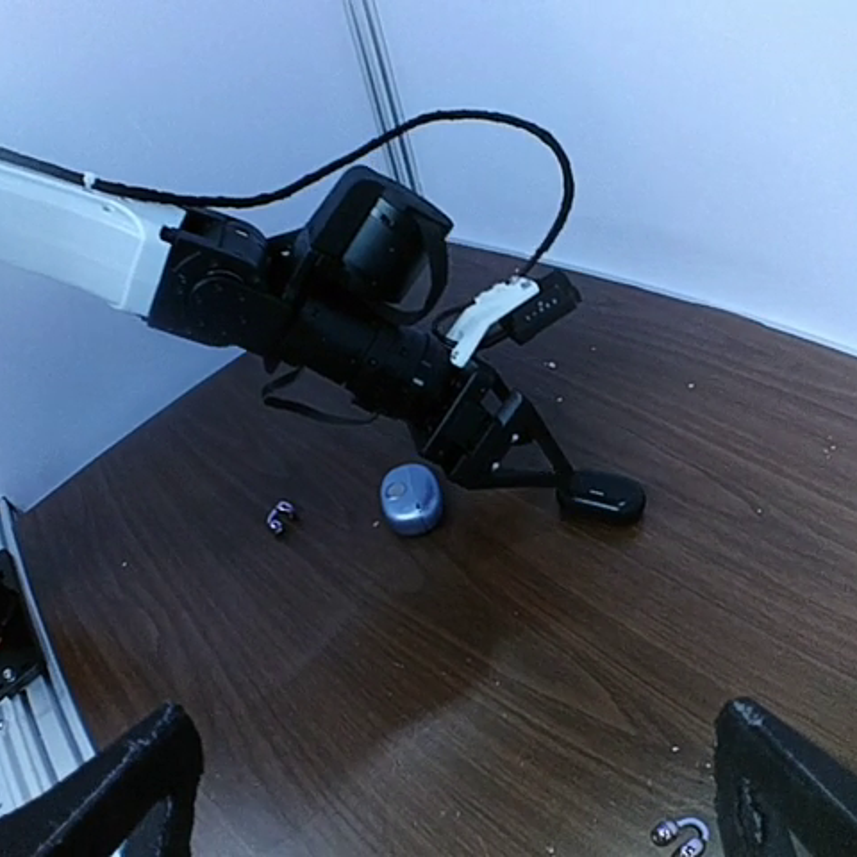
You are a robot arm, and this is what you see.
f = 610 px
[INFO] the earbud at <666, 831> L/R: right
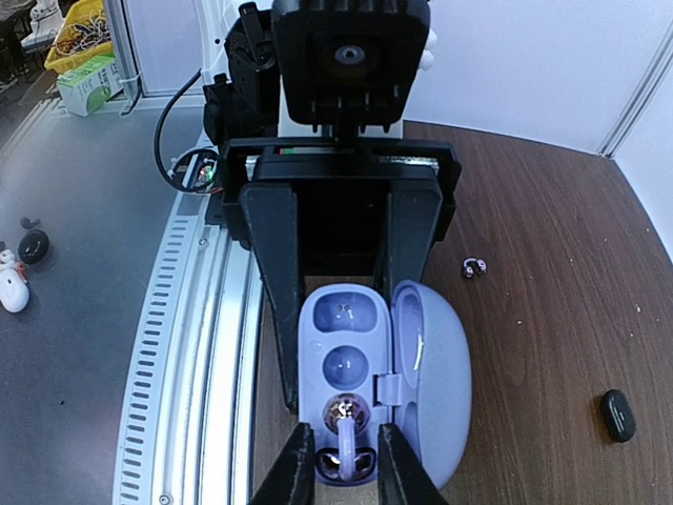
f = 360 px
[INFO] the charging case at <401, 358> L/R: right
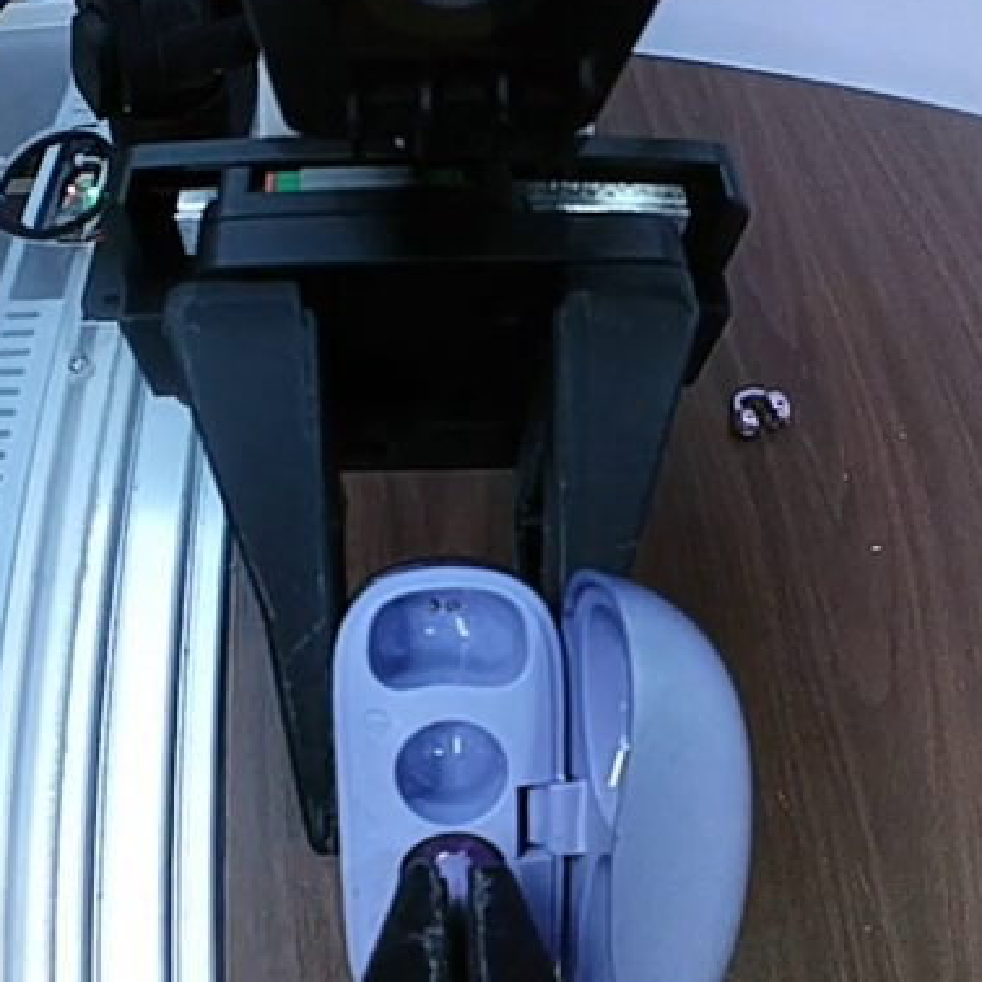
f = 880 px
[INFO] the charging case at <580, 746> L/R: right
